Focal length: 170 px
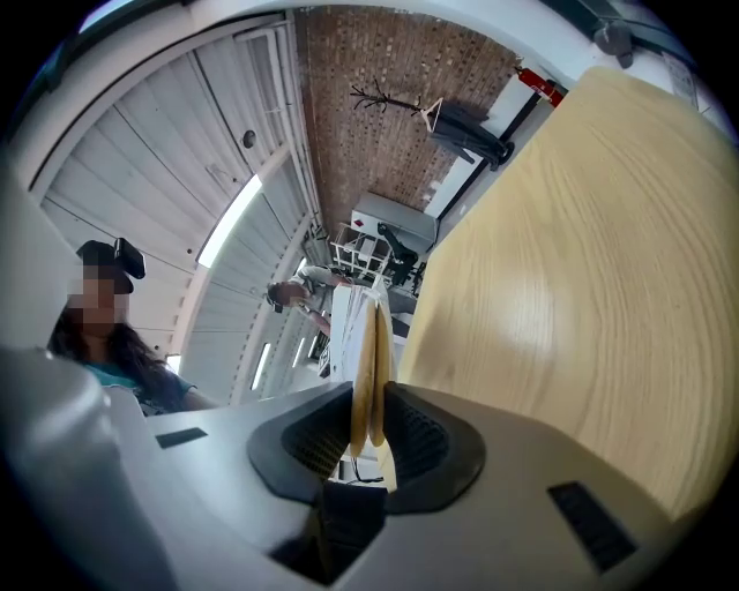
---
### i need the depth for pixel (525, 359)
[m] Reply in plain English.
It's roughly 0.12 m from the lens.

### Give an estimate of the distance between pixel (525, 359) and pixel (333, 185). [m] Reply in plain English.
3.68 m

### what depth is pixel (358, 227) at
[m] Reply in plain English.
Approximately 3.08 m.

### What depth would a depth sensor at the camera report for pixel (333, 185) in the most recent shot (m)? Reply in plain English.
Maybe 2.94 m.

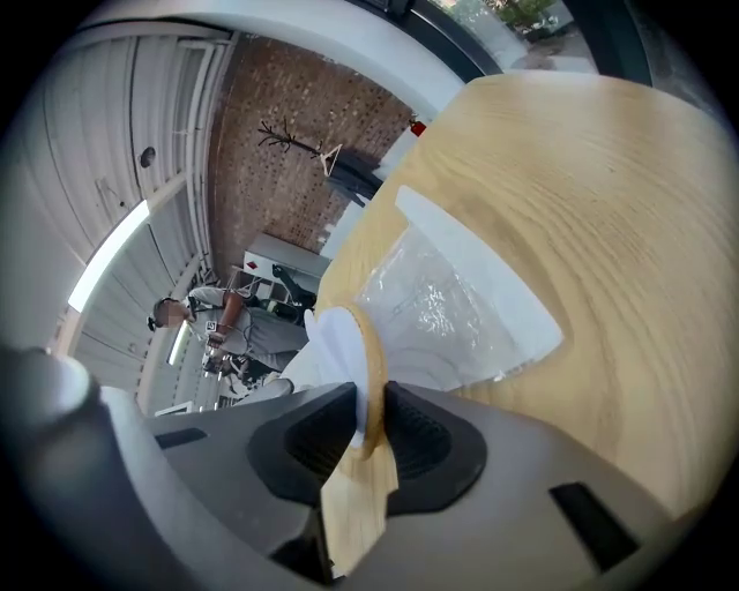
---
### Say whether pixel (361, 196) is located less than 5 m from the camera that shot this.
yes

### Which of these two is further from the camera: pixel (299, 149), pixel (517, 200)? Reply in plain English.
Pixel (299, 149) is further away.

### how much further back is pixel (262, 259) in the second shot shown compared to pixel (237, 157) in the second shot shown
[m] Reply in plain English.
0.84 m farther.

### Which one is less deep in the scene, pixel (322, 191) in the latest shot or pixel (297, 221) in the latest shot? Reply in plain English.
Should be pixel (322, 191) in the latest shot.

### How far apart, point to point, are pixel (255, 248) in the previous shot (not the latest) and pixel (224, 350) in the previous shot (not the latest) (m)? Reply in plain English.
Approximately 1.87 m.

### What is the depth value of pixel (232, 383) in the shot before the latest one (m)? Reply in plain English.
That's 2.85 m.

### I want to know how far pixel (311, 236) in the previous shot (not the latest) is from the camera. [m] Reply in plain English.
The depth is 4.27 m.

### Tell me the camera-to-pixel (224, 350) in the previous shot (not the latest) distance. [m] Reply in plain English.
Roughly 2.46 m from the viewpoint.

